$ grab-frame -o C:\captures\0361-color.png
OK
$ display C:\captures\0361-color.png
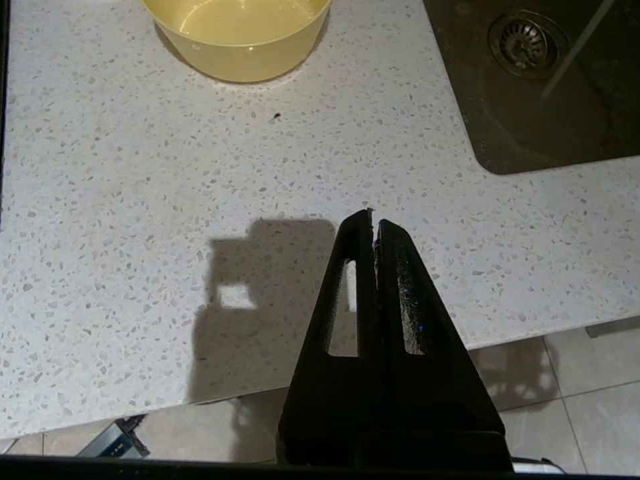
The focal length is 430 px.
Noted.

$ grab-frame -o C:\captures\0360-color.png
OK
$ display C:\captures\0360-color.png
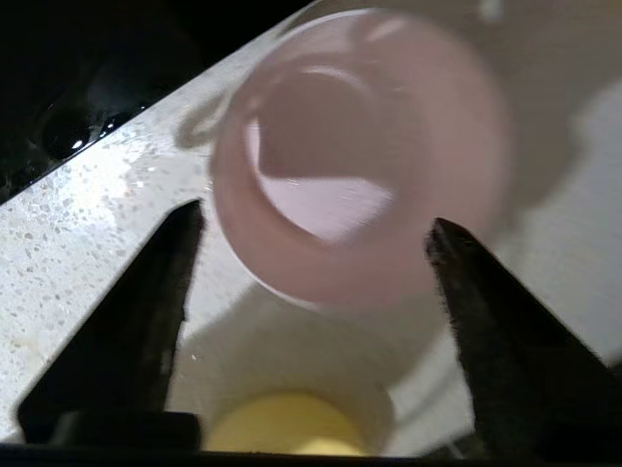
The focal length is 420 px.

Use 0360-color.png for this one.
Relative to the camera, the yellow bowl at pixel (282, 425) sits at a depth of 0.253 m.
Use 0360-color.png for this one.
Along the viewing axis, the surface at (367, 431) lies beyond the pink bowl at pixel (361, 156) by 0.074 m.
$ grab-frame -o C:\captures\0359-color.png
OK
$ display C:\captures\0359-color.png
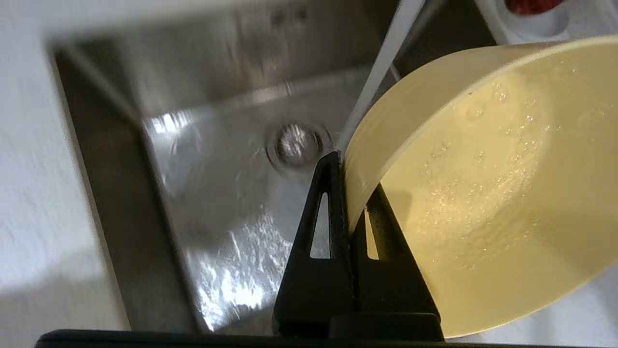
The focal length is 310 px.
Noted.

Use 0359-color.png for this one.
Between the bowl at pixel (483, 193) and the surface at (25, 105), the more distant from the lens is the surface at (25, 105).
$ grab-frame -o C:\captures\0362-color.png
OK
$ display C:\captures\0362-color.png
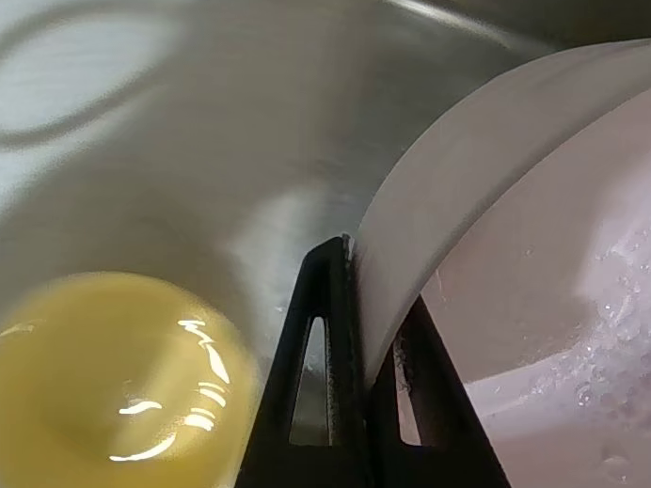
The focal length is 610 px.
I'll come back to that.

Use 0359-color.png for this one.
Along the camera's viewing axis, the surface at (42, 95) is 0.293 m out.
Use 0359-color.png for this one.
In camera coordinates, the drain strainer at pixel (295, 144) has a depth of 0.551 m.
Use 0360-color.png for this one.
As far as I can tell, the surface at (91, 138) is 0.186 m from the camera.
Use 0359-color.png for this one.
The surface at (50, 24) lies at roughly 0.316 m from the camera.
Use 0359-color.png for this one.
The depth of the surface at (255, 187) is 0.525 m.
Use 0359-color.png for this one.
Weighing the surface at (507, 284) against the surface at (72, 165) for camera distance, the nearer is the surface at (507, 284).
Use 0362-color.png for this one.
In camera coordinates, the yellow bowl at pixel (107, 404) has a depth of 0.295 m.
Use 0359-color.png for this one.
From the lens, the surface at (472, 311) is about 0.148 m away.
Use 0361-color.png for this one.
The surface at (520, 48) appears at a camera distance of 0.309 m.
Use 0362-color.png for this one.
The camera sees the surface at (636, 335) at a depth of 0.176 m.
